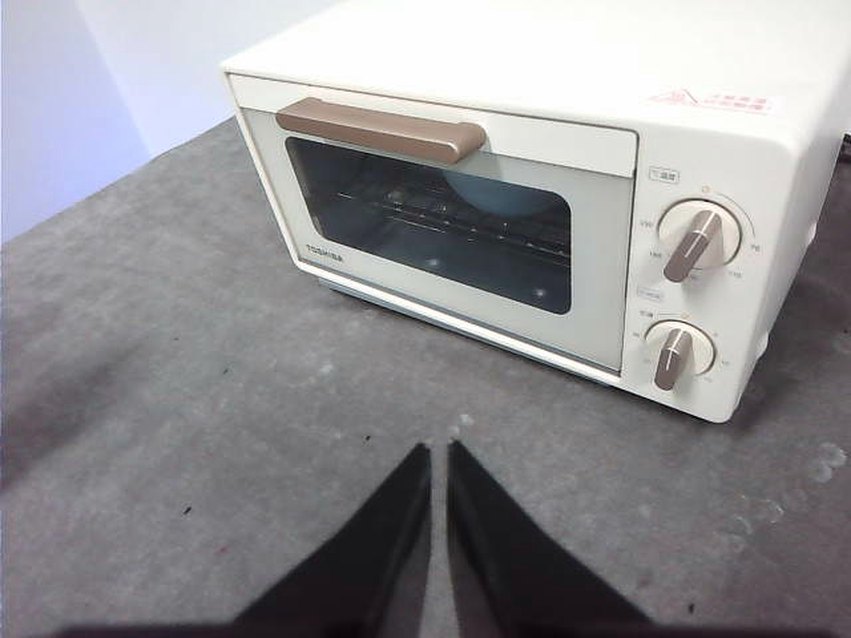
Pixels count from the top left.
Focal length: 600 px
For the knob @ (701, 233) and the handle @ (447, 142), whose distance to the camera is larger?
the handle

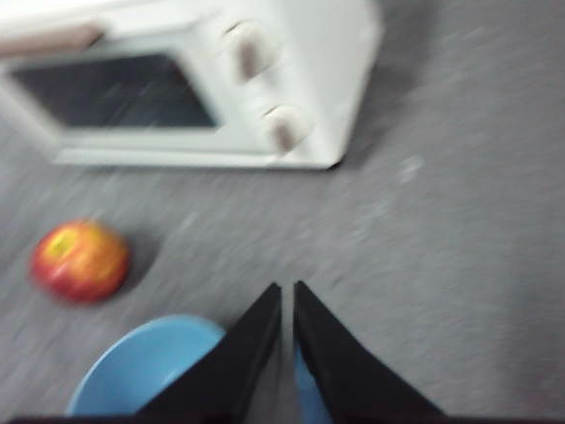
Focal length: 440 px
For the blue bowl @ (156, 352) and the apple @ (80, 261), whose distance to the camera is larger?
the apple

